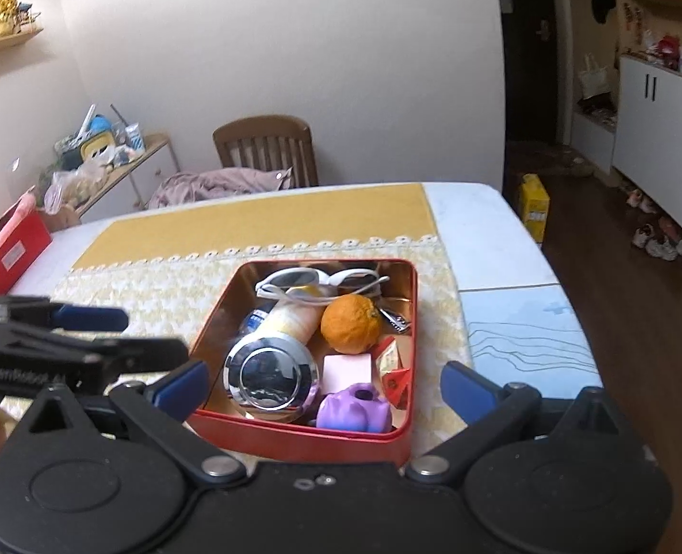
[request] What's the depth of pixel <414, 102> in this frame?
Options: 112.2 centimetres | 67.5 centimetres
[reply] 112.2 centimetres
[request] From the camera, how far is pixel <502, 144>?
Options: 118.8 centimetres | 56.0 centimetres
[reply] 118.8 centimetres
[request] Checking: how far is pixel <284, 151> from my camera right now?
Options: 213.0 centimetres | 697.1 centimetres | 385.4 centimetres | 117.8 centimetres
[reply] 117.8 centimetres
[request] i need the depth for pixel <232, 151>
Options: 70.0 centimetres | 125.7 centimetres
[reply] 125.7 centimetres
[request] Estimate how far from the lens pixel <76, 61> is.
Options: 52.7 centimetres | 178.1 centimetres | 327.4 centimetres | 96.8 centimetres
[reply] 96.8 centimetres
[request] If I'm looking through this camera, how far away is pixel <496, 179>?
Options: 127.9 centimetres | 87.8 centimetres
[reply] 127.9 centimetres
